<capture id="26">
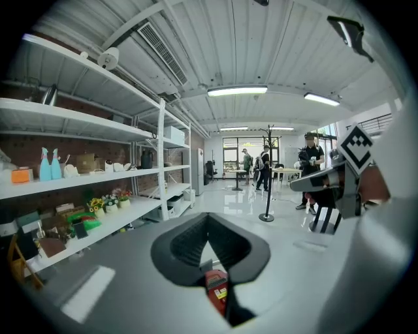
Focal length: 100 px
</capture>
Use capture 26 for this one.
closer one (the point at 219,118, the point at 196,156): The point at 196,156
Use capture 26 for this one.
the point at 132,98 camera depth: 80 centimeters
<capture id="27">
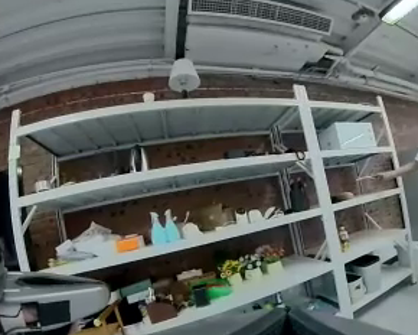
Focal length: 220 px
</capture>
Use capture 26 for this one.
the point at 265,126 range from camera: 409 centimeters
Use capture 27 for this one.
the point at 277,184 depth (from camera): 200 centimeters
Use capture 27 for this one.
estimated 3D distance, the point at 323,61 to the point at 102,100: 229 centimeters
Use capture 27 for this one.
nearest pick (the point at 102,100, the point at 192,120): The point at 192,120
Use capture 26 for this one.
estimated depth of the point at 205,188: 396 centimeters
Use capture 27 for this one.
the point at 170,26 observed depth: 177 centimeters
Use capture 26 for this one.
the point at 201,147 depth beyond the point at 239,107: 226 centimeters
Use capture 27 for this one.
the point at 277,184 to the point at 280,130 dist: 53 centimeters
